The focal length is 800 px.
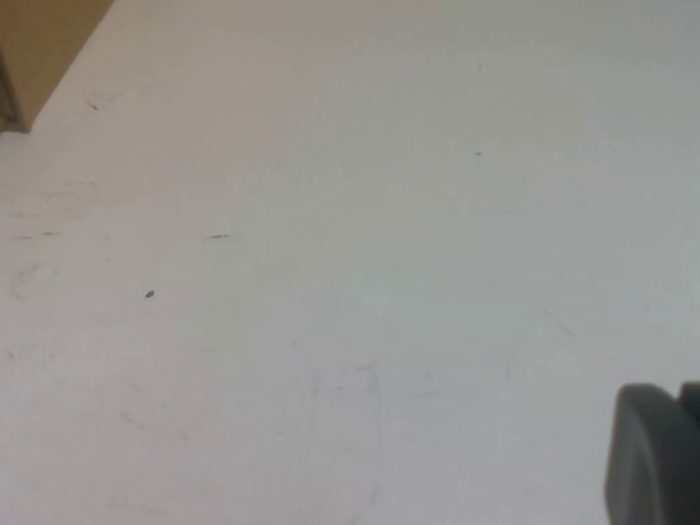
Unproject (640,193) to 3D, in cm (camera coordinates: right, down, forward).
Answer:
(14.2, -3.4, 39.6)

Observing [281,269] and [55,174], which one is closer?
[281,269]

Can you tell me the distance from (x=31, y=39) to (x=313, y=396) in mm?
292

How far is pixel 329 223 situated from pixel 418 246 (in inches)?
1.80

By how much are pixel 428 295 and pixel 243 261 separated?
0.085 m

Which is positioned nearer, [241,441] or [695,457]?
[695,457]

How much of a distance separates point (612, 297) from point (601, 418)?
6.9 centimetres

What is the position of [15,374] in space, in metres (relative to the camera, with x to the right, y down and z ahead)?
(-0.128, 0.043, 0.312)

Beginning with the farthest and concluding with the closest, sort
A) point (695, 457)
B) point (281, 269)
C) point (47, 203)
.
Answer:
point (47, 203)
point (281, 269)
point (695, 457)

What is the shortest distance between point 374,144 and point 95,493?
9.59 inches

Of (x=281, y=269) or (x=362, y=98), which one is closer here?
(x=281, y=269)

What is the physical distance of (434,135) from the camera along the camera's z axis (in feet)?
1.464

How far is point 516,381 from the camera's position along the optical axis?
0.300 metres

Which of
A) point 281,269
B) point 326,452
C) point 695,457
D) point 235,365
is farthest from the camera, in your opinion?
point 281,269

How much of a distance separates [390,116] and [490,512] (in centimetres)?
26.6

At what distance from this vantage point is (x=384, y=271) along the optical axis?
1.161ft

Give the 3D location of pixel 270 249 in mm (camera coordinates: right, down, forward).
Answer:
(-36, -6, 370)

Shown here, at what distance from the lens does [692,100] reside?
46.9 centimetres

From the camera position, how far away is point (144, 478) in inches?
10.65

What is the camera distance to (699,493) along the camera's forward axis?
83mm

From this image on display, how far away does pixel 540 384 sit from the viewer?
0.298 m

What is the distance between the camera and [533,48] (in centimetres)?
53.0

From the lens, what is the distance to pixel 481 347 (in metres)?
0.315
